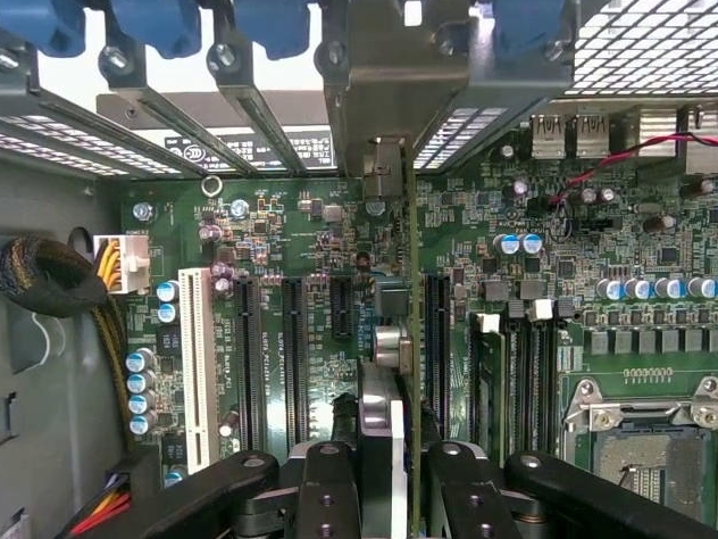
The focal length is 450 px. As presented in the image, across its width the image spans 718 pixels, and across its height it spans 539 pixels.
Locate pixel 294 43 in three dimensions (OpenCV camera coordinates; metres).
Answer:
(-0.011, -0.039, 0.078)

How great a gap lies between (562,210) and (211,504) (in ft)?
0.566

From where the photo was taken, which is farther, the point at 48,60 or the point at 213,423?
the point at 213,423

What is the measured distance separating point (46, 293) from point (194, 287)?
55mm

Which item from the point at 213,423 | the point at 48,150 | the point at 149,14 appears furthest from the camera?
the point at 213,423

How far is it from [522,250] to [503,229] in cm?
1.2

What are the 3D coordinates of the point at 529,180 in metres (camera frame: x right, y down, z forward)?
(0.073, -0.038, 0.192)

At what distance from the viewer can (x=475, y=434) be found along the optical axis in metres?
0.197

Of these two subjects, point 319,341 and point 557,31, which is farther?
point 319,341

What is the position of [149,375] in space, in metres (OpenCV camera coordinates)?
(-0.091, 0.046, 0.192)

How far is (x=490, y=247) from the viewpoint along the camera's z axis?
0.194 m

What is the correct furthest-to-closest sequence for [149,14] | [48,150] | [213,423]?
[213,423] → [48,150] → [149,14]

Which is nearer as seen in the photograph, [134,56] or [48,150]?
[134,56]

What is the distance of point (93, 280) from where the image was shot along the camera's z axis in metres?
0.153

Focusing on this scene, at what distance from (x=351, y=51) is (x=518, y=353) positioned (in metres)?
0.152

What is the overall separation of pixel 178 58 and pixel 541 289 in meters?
0.164

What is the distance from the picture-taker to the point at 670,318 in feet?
0.645

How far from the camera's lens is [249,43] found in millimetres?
81

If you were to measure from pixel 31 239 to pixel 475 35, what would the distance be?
5.53 inches

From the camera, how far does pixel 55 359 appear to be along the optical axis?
0.159 meters

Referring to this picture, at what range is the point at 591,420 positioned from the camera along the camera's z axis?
193mm

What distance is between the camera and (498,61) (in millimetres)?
83

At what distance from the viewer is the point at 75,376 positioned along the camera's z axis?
6.67 inches
